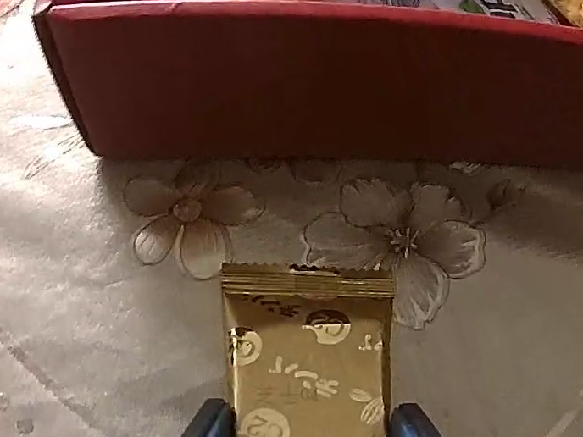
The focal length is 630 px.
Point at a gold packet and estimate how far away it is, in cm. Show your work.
Position in the image: (308, 333)
Edges: (229, 395), (388, 397)
Apparent size = √((388 − 229)² + (397 − 395)²) = 159 px
Actual size ≈ 3.8 cm
Distance = focal length × actual size ÷ apparent size = 630 × 3.8 ÷ 159 = 15.1 cm
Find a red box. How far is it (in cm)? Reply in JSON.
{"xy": [172, 77], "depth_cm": 15.4}
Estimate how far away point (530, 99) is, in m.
0.166
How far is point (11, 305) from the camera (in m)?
0.173
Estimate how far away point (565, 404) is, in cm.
17.9
